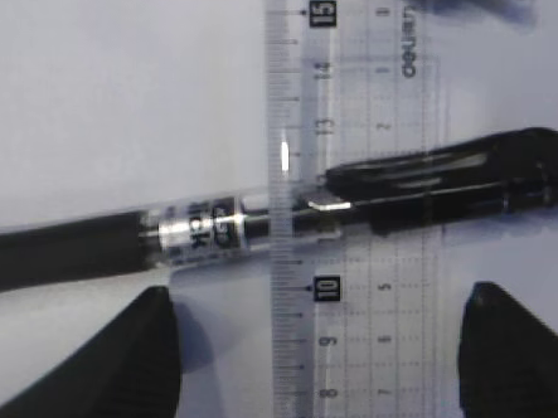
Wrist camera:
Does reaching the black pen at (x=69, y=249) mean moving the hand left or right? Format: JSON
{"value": "left"}
